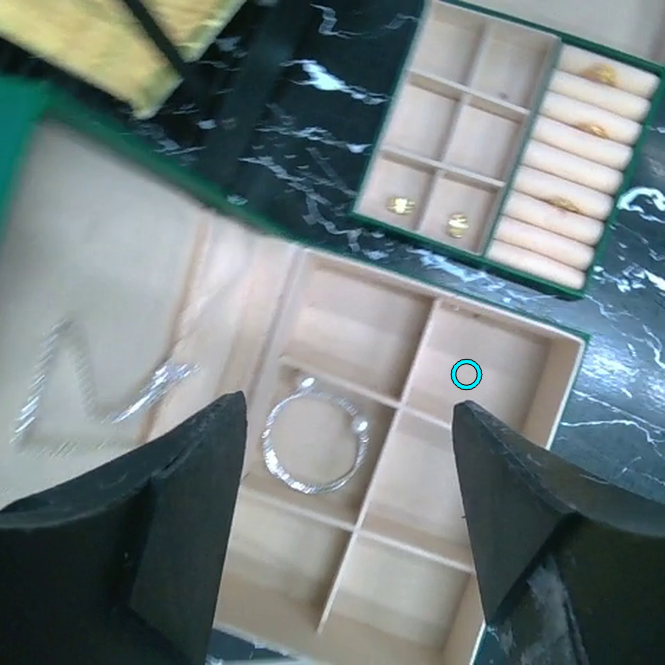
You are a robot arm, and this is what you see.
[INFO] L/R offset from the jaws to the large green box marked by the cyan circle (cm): right 7.2
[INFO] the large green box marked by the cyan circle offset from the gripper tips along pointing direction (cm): 12.9
